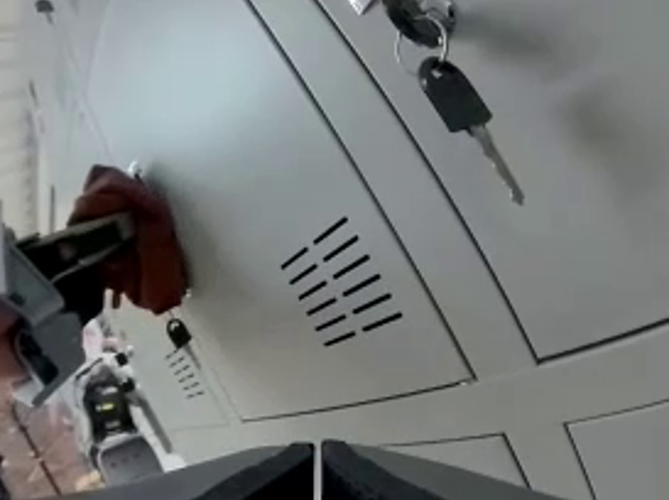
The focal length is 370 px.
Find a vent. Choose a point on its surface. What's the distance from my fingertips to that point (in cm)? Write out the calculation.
Where the fingertips would meet: pixel (282, 439), depth ≈ 10.7 cm
Vent: pixel (334, 280), depth ≈ 20.4 cm
Forward = object depth - fingertip depth = 20.4 - 10.7 = 9.7 cm
Right of the fingertips ≈ 2.3 cm
Down from the fingertips ≈ -4.4 cm
Straight-line distance = √(forward² + right² + down²) = √(9.7² + 2.3² + (-4.4)²) = 10.9 cm
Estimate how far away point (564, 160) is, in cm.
11.1
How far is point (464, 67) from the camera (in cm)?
12.4
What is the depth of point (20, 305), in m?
0.212
